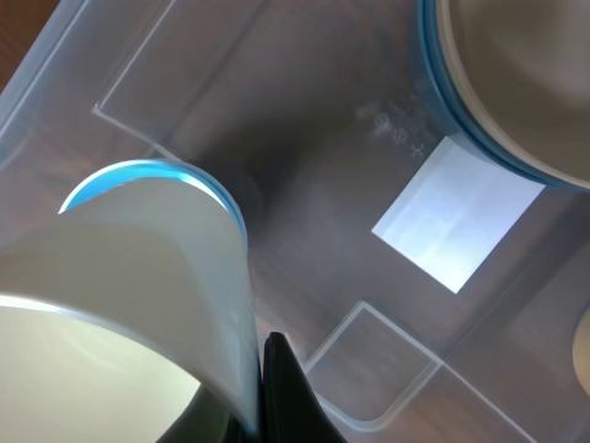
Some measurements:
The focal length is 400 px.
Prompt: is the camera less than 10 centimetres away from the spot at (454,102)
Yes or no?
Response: No.

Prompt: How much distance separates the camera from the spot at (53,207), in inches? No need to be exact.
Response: 10 inches.

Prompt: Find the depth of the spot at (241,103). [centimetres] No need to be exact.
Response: 25 centimetres.

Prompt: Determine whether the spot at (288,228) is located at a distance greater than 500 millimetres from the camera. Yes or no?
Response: No.

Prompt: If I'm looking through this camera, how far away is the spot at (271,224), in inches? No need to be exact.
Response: 10 inches.

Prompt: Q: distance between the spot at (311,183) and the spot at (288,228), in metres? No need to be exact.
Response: 0.03 metres.

